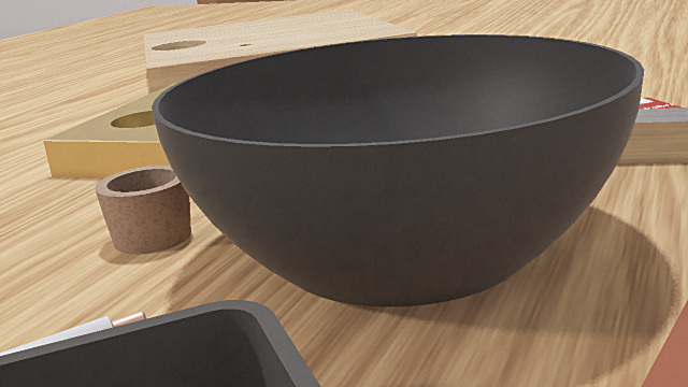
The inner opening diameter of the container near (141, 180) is 28 mm.
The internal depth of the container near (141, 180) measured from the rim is 22 mm.
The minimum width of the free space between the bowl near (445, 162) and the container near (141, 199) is 16 mm.
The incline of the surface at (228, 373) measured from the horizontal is 90 deg.
